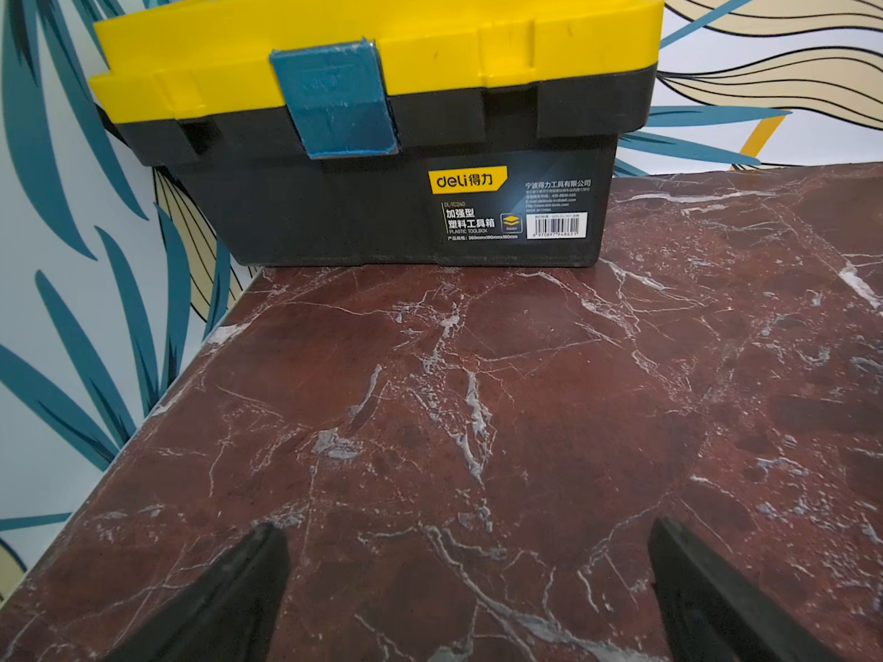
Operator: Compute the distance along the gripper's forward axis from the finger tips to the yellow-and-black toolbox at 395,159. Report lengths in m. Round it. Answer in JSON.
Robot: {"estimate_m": 0.21}
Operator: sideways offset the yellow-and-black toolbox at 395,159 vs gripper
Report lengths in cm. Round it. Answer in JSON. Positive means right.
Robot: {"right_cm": -5}
